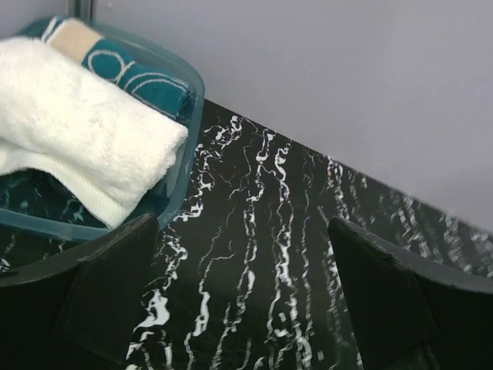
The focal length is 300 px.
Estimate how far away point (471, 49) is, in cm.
46.6
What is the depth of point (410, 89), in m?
0.529
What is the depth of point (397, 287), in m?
0.085
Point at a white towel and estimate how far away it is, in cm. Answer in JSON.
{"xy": [71, 126], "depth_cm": 31.0}
